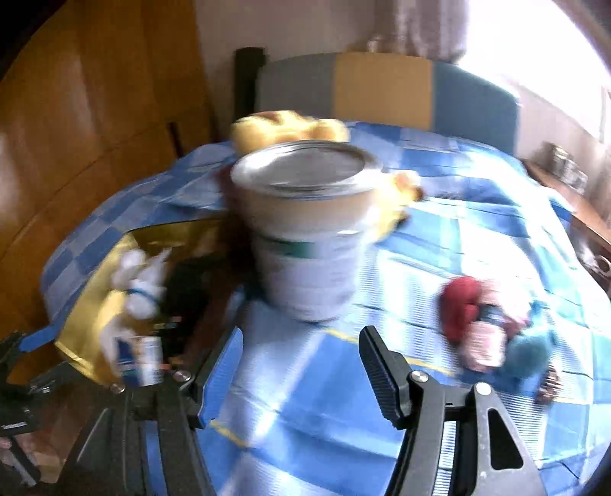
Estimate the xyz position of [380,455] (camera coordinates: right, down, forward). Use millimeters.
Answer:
(73, 172, 152)

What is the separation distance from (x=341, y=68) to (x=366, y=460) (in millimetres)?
1053

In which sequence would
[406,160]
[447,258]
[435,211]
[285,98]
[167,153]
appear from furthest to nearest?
1. [167,153]
2. [285,98]
3. [406,160]
4. [435,211]
5. [447,258]

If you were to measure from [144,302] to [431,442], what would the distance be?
32.1 cm

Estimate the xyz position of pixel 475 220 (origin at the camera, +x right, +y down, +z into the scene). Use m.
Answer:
(0.344, -0.090, 0.361)

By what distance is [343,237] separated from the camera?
0.178 metres

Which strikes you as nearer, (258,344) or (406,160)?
(258,344)

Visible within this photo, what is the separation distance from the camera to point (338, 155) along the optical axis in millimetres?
194

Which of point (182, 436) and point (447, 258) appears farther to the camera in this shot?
point (447, 258)

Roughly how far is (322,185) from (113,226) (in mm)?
657

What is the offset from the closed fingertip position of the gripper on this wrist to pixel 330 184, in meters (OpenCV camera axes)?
(0.020, -0.093, 0.024)

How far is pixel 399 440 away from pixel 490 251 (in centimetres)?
33.7

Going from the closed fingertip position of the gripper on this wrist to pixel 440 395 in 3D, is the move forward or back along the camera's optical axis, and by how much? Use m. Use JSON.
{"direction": "back", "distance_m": 0.070}

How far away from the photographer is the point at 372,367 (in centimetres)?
8.8

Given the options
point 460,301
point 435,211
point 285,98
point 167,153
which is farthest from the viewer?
point 167,153

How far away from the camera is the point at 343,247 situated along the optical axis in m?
0.187

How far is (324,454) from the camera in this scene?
16.0 cm

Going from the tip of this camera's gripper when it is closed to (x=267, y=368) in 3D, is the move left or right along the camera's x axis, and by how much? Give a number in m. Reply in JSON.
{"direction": "left", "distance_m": 0.035}

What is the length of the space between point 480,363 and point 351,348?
0.480 feet

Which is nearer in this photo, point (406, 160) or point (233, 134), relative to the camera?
point (233, 134)

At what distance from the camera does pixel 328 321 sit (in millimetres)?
261

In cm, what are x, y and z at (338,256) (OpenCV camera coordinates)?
(3.2, -0.8, 19.1)

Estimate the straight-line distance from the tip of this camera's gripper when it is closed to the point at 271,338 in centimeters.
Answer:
13.2

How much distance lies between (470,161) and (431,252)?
1.218 feet

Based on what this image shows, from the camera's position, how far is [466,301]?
22.6cm

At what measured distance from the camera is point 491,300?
0.674 feet

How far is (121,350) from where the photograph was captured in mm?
188
